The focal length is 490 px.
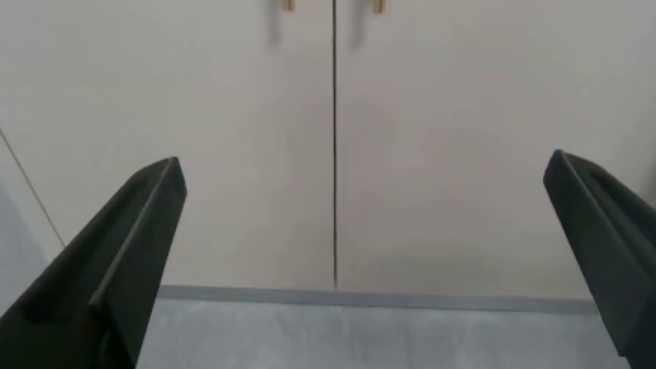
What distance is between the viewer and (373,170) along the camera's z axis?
0.562 m

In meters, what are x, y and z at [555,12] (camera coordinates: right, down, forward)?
(0.200, -0.150, 0.430)

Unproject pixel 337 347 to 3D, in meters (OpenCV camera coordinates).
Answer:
(0.014, 0.247, 0.745)

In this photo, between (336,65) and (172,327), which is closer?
(336,65)

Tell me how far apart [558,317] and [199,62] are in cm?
66.4

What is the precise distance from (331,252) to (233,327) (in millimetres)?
229

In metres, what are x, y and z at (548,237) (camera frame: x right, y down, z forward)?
(0.279, 0.067, 0.619)

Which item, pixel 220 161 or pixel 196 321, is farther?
pixel 196 321

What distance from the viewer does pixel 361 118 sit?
51.5 cm

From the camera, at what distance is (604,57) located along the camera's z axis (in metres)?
0.456

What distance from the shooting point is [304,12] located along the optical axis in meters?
0.443

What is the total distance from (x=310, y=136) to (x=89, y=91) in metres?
0.234

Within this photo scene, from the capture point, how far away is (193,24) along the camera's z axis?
0.456m

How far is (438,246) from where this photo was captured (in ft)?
2.101

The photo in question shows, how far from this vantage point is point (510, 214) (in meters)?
0.596

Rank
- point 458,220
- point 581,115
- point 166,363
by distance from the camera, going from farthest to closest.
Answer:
1. point 166,363
2. point 458,220
3. point 581,115

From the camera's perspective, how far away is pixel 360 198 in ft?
1.936

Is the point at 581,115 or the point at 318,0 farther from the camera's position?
the point at 581,115

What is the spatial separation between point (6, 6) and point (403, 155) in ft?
1.357

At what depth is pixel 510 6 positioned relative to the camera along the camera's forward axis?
1.406 ft

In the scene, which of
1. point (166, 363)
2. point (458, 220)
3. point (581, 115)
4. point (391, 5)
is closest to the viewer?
point (391, 5)

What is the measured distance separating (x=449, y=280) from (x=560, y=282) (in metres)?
0.153
